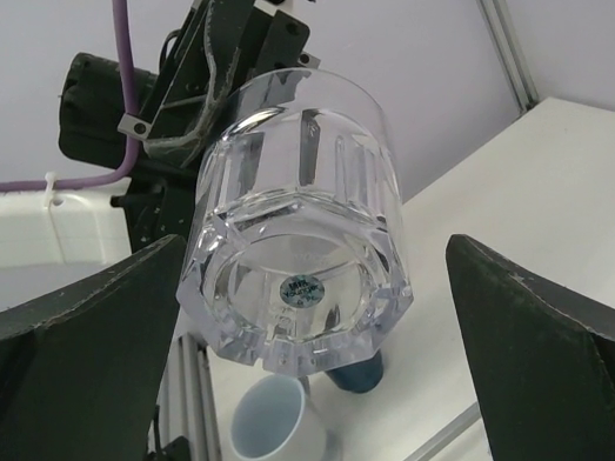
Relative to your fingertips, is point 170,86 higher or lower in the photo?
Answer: higher
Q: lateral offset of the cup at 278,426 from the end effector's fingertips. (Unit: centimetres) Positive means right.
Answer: -4.8
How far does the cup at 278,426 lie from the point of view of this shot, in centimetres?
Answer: 46.9
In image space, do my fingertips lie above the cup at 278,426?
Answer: yes
